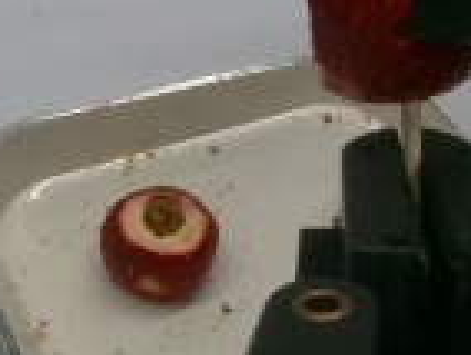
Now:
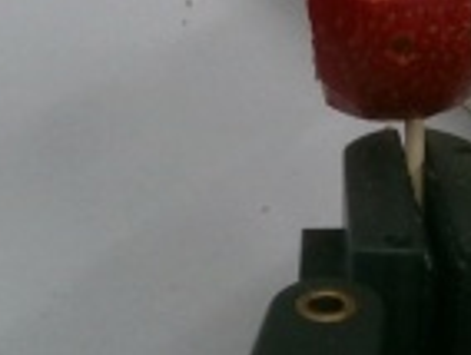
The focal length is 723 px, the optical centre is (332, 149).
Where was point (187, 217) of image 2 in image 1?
out of view
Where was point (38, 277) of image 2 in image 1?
out of view
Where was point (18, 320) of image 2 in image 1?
out of view
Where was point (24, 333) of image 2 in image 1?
out of view
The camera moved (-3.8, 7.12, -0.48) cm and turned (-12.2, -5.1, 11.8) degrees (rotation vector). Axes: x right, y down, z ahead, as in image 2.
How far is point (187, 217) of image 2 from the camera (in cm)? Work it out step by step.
Same point in image 1: out of view, so can't triangulate
Depth by eye ≈ 14.3 cm
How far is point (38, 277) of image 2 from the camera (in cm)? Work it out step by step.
Same point in image 1: out of view, so can't triangulate
Depth by eye ≈ 13.3 cm
